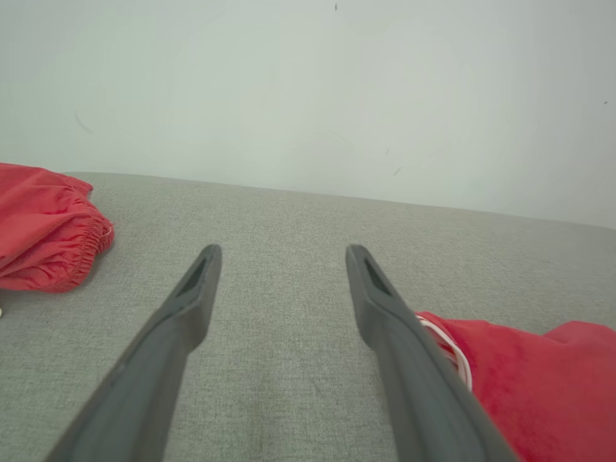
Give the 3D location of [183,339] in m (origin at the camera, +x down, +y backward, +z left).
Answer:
(0.028, -0.076, 0.032)

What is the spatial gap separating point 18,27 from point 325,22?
445mm

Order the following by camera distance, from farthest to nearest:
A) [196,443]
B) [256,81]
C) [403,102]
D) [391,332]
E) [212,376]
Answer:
[403,102] → [256,81] → [212,376] → [196,443] → [391,332]

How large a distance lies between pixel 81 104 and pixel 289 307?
493mm

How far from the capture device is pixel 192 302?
79 millimetres

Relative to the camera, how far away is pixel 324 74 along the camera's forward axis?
0.51 metres

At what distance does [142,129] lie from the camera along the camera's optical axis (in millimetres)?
502

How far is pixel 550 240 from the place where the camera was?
0.44 meters

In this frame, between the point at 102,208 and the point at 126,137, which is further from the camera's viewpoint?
the point at 126,137

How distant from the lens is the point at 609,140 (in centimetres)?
64.5

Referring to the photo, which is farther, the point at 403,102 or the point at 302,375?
the point at 403,102

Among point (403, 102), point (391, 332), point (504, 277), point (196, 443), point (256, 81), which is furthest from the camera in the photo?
point (403, 102)

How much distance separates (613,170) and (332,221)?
700 millimetres

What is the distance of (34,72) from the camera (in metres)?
0.43

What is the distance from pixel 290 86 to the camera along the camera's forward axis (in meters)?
0.51

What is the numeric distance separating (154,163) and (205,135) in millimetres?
105

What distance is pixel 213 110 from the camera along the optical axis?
50.6 cm

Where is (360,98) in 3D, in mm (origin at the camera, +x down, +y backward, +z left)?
(-220, -536, -87)

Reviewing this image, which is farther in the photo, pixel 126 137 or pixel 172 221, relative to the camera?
pixel 126 137

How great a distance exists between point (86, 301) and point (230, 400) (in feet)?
0.41

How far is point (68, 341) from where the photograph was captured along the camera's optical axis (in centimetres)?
17.7

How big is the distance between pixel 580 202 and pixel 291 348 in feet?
2.62

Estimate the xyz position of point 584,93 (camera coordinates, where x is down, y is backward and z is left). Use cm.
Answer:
(-24.8, -58.9, -49.6)
